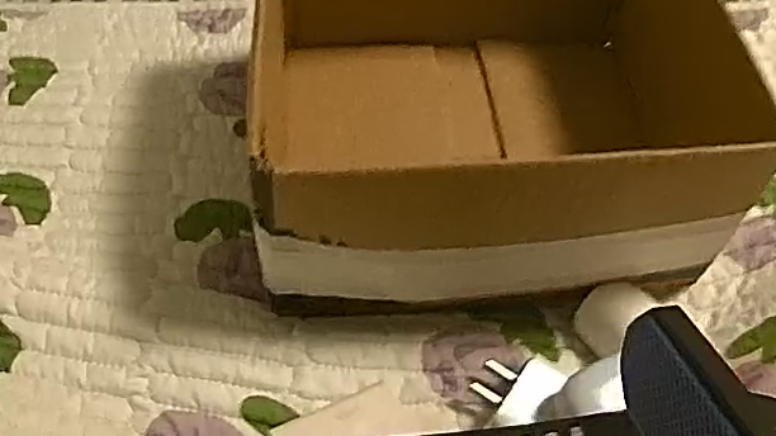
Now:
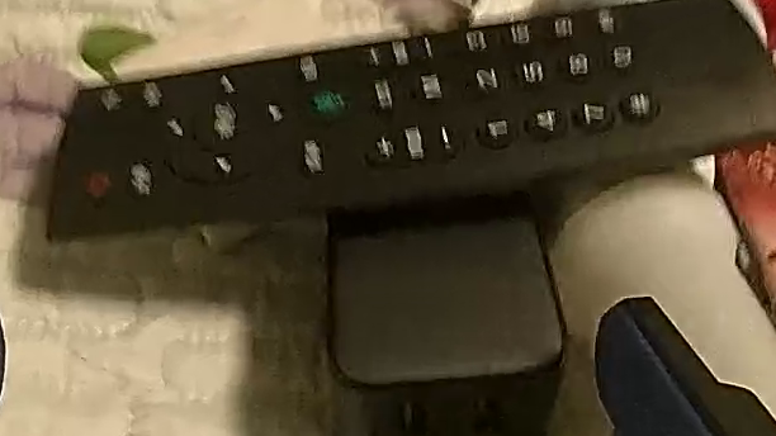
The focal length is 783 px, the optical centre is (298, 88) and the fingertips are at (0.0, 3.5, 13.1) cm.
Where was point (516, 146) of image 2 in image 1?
out of view
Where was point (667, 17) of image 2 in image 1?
[614, 428]
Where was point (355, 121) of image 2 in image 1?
out of view
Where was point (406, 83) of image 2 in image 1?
out of view
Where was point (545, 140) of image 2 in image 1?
out of view
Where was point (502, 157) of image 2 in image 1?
out of view
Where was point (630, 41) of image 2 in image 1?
out of view
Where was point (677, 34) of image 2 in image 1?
out of view
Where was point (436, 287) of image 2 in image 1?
out of view
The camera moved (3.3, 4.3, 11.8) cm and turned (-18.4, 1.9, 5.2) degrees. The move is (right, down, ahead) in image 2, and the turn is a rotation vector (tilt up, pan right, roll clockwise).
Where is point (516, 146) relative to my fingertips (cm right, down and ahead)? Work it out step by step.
In image 1: out of view, so can't triangulate
Depth by eye ~ 13.9 cm
Right of the camera = (x - centre x) * depth / focal length = (516 - 298) * 13.9 / 783 = 3.9 cm
Down from the camera = (y - centre y) * depth / focal length = (146 - 88) * 13.9 / 783 = 1.0 cm
Offset = (right, down, depth) - fingertips = (3.9, 1.0, 13.9) - (0.0, 3.5, 13.1) = (3.9, -2.5, 0.8) cm
Would the fingertips close on that exact spot? no
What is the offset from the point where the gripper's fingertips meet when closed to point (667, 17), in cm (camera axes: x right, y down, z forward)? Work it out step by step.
In image 1: (614, 428)
Lens distortion: too large to triangulate
Depth by eye ~ 15.1 cm
Right of the camera ~ 7.8 cm
Down from the camera ~ -1.5 cm
Offset = (right, down, depth) - fingertips = (7.8, -1.5, 15.1) - (0.0, 3.5, 13.1) = (7.8, -5.0, 2.0) cm
Would the fingertips close on that exact spot? no
